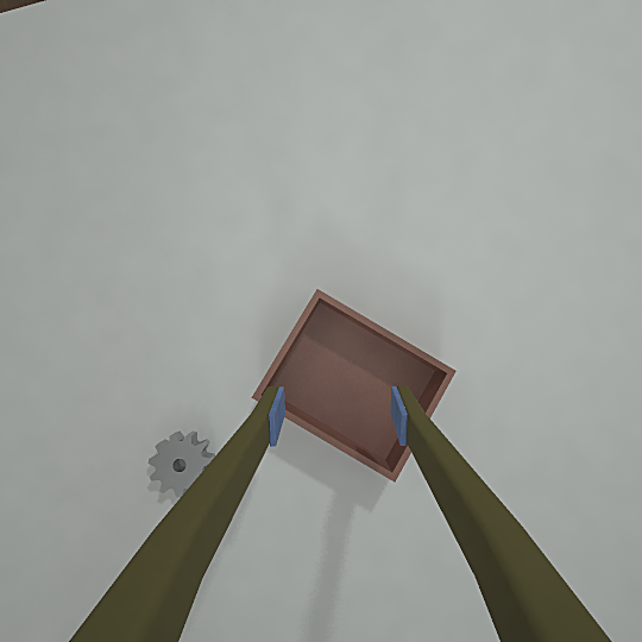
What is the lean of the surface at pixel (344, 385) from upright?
90°
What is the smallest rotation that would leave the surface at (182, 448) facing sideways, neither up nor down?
90°
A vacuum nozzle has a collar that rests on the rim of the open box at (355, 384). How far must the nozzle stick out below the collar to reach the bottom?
2.2 cm
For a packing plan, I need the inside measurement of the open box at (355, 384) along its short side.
5.9 cm
